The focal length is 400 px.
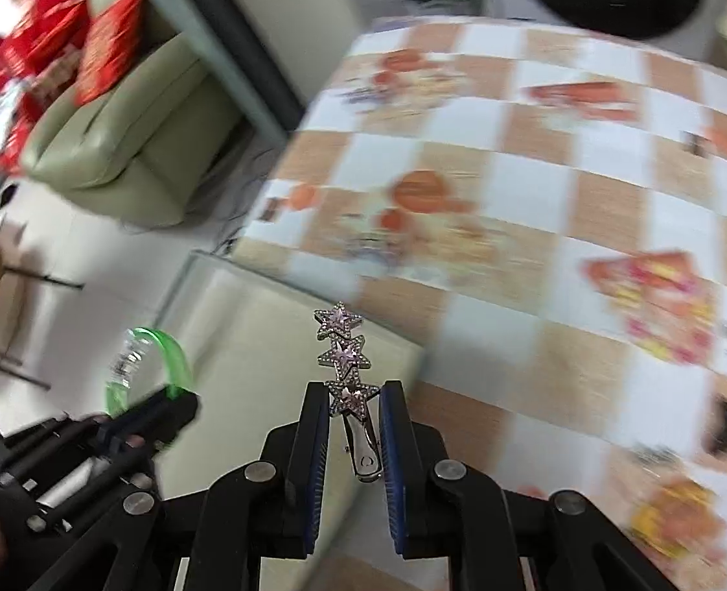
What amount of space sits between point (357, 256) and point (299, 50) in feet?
2.607

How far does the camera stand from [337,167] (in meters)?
0.348

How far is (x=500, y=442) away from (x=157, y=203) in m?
1.004

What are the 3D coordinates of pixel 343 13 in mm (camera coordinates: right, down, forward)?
(-37, -597, 693)

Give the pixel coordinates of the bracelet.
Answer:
(170, 348)

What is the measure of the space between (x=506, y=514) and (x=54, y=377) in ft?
5.712

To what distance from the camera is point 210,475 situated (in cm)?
26.9

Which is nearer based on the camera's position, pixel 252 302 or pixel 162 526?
pixel 162 526

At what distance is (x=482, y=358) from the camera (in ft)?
0.816

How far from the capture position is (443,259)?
283 mm

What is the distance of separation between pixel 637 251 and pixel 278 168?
1.057 ft

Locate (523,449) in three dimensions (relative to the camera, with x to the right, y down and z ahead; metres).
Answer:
(0.099, 0.094, 0.218)

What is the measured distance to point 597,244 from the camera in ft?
0.812

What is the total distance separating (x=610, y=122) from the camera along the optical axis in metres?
0.274

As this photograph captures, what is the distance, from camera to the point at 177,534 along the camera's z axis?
0.061m

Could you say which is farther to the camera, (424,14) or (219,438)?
(424,14)

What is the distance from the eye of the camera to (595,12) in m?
0.642
